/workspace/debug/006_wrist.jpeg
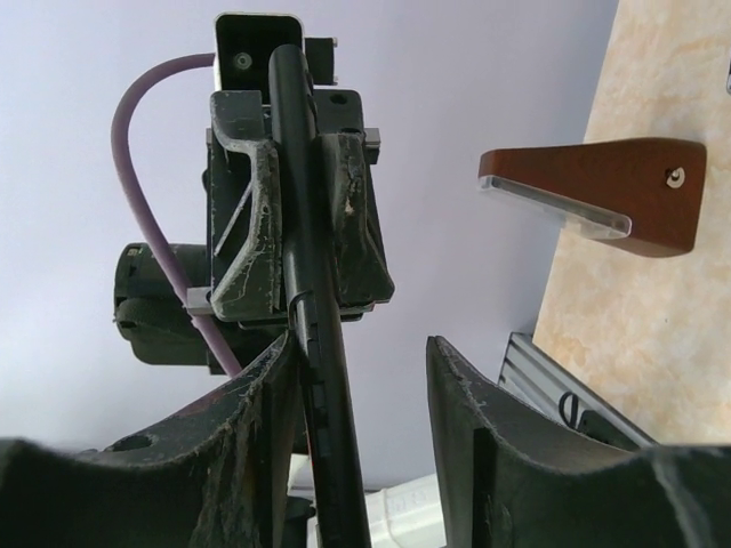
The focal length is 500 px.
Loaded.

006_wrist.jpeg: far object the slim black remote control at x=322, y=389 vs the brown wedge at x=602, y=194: brown wedge
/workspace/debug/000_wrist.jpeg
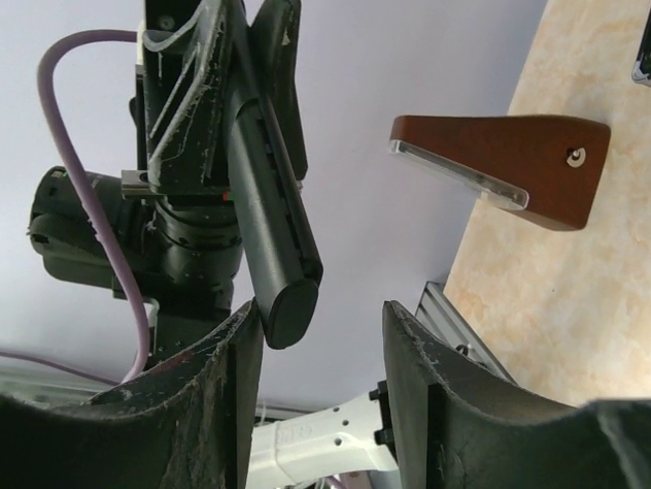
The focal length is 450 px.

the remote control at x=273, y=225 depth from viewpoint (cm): 11.9
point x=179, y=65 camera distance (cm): 20.5
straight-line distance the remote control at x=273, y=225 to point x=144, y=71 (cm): 14.6
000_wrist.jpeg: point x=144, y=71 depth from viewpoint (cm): 21.7
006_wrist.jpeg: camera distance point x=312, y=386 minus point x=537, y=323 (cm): -63.7
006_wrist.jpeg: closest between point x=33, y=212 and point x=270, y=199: point x=270, y=199
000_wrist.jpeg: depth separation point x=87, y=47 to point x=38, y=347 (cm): 13.8
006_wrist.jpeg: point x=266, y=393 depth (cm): 10.3
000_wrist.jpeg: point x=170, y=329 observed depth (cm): 28.7
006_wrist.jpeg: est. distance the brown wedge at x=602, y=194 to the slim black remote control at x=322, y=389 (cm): 40.3
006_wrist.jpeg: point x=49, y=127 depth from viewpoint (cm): 58.6
